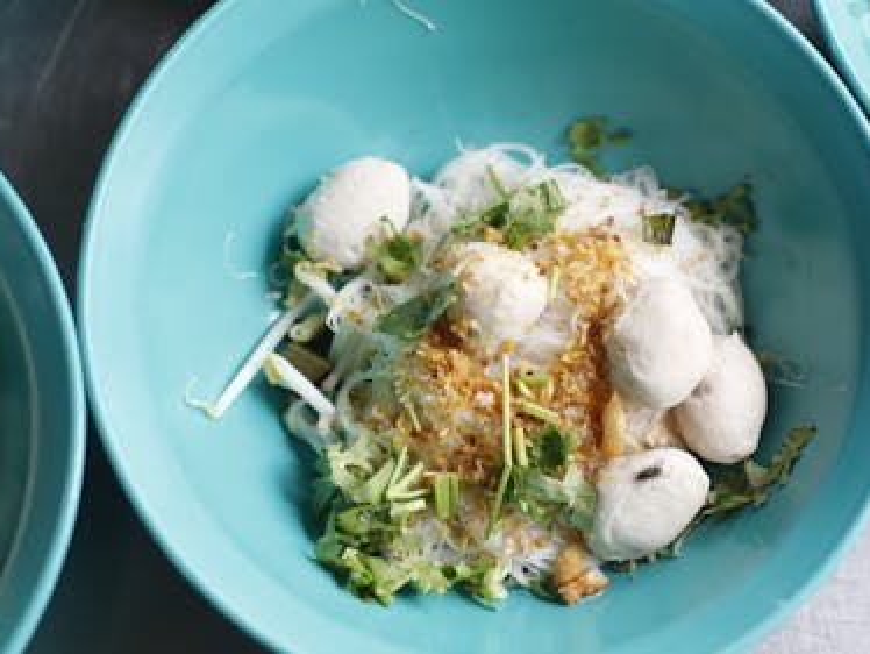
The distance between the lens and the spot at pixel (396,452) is forty-two centimetres.
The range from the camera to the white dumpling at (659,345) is forty-one centimetres.
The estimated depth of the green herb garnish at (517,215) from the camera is forty-three centimetres.
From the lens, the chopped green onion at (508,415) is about forty-one centimetres away.
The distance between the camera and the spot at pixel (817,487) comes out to forty-one centimetres.
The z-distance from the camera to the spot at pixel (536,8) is forty-four centimetres.
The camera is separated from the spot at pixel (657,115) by forty-five centimetres.
